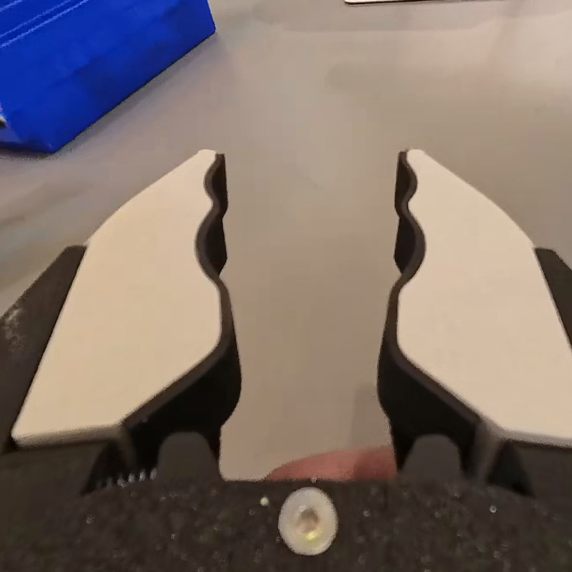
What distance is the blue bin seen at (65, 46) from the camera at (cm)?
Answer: 41.6
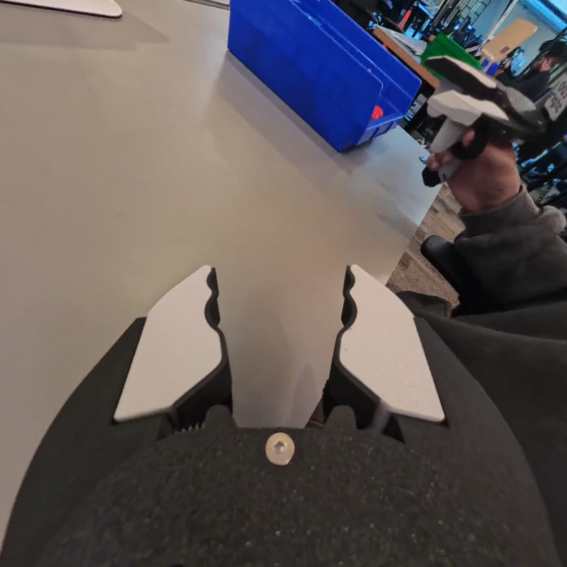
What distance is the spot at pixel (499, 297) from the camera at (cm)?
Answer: 35.3
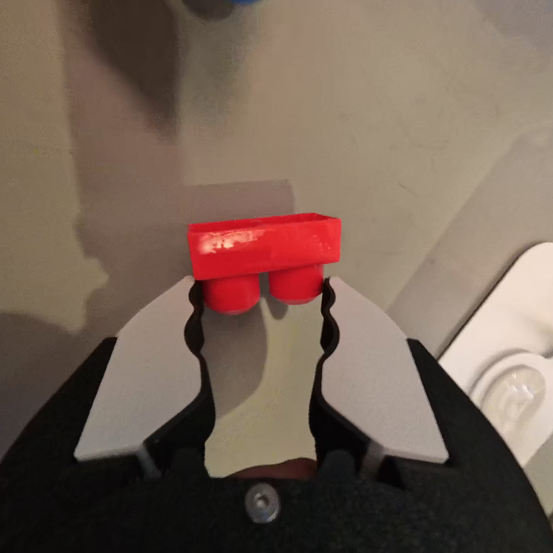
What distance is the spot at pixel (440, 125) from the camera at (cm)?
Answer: 19.2
